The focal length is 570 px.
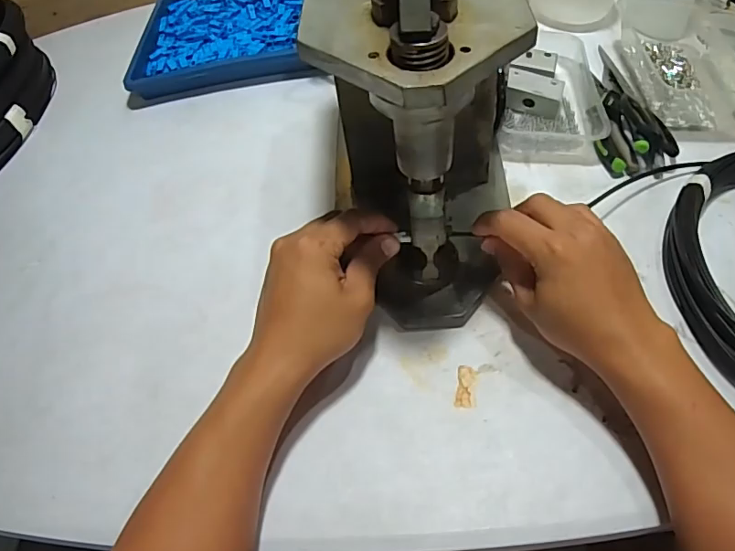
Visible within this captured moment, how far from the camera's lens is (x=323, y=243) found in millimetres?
370

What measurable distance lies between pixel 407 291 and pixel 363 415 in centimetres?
10.2

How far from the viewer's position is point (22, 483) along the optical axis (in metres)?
0.398

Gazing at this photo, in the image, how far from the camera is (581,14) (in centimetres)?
61.9

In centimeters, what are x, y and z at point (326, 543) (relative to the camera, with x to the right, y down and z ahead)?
(-3.2, 18.2, 35.4)

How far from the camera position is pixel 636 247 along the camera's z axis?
0.465 meters

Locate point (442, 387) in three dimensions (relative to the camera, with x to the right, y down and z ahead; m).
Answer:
(0.055, 0.083, 0.410)

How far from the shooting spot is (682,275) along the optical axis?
0.415 meters

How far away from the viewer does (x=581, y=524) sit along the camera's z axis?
0.339 meters

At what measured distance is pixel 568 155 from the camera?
51.8 cm

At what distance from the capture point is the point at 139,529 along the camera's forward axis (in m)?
0.312

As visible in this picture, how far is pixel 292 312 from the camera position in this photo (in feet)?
1.185

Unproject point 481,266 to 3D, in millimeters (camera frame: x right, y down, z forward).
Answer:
(91, -8, 448)

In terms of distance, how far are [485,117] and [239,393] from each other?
0.276 metres
